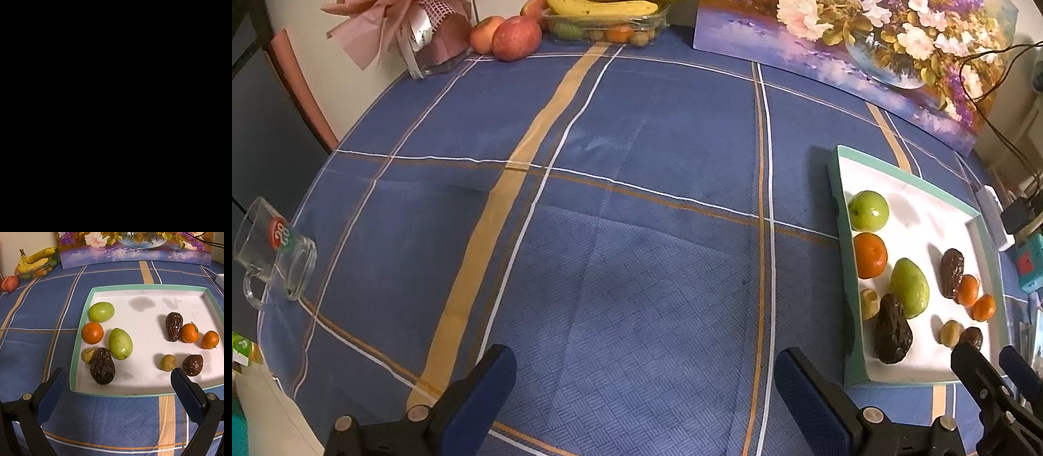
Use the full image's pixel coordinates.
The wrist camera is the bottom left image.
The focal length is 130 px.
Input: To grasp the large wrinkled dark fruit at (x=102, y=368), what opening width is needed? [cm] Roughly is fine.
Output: 4 centimeters
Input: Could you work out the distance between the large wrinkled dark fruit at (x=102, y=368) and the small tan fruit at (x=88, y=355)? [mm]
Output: 38 millimeters
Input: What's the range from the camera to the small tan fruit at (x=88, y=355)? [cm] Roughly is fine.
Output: 20 centimeters
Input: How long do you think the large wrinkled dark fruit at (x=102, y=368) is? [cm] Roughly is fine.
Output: 6 centimeters
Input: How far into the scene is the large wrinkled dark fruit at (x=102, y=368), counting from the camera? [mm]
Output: 180 millimeters
